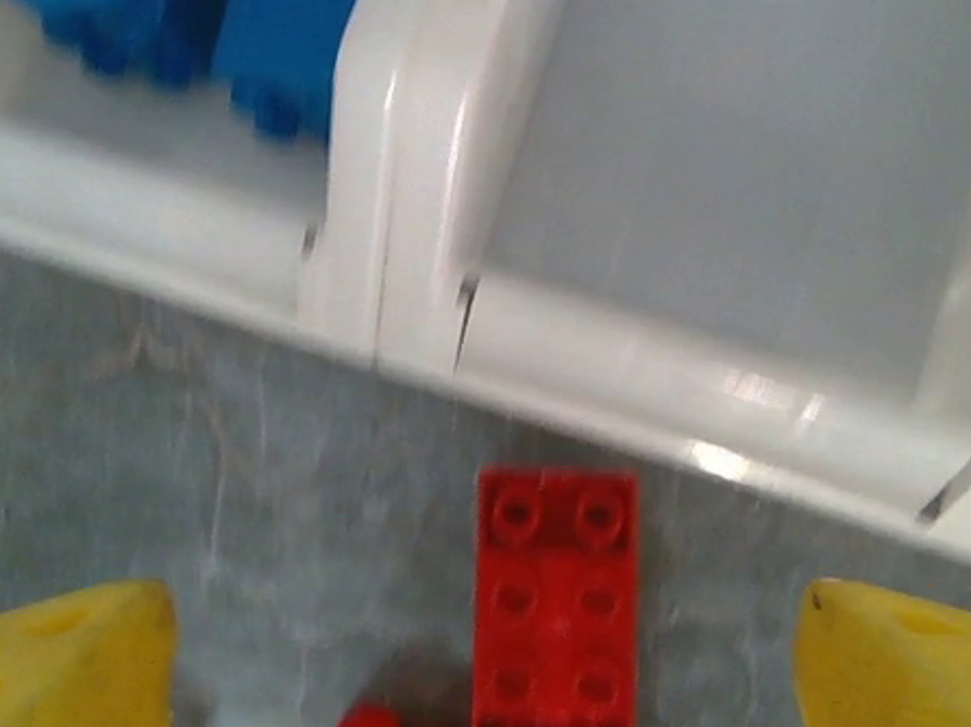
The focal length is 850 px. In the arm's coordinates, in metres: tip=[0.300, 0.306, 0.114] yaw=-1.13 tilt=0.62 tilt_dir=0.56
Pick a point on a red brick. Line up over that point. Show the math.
Red brick: at (556, 636)
Where the gripper would land: (516, 541)
Error right in the image ~ 0.007 m
Error up in the image ~ -0.018 m
Image right, in the arm's axes = (cos(yaw), sin(yaw)) = (cos(-1.13), sin(-1.13)) = (0.427, -0.904)
Image up, in the arm's axes = (-sin(yaw), cos(yaw)) = (0.904, 0.427)
Move = error right * image right + error up * image up = 0.007 * (0.427, -0.904) + (-0.018) * (0.904, 0.427) = (-0.013, -0.014) m
Target = tip + move = (0.300, 0.306) + (-0.013, -0.014) = (0.287, 0.292) m
Distance to move = sqrt((-0.013)**2 + (-0.014)**2) = 0.019 m
Lined up already (within 0.02 m)? 0.019 < 0.02, so yes
